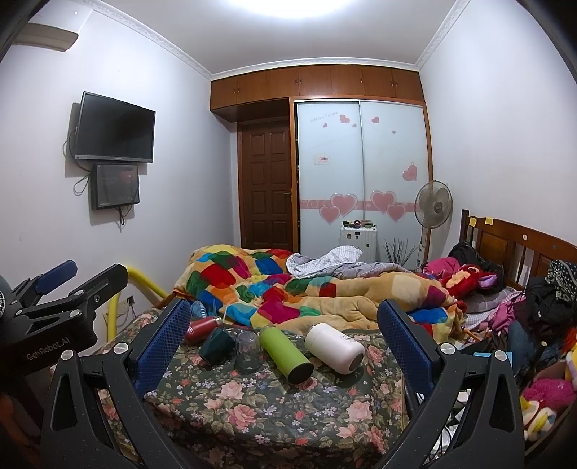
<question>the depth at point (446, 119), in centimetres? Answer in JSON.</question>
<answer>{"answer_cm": 141.0}</answer>
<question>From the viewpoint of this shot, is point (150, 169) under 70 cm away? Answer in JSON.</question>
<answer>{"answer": false}</answer>
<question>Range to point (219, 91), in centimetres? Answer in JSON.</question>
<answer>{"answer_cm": 225.5}</answer>
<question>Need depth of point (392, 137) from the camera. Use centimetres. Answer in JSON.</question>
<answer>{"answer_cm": 197.9}</answer>
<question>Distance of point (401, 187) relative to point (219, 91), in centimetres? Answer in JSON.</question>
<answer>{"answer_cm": 241.5}</answer>
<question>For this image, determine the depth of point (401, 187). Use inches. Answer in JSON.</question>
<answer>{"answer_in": 81.3}</answer>
